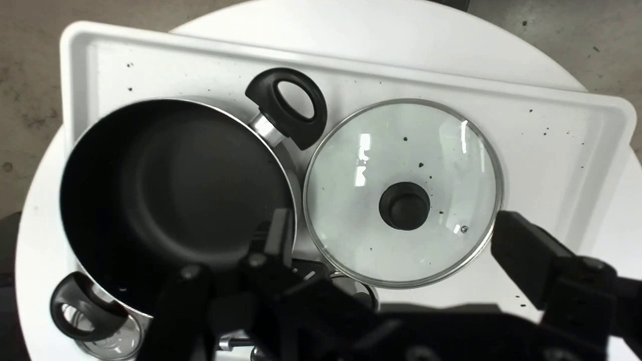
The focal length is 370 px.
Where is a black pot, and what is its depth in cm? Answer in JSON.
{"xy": [196, 175], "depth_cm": 50.3}
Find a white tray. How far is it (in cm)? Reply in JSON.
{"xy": [452, 83], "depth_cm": 43.1}
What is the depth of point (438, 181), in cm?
47.0
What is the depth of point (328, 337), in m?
0.084
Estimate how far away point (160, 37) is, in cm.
44.5
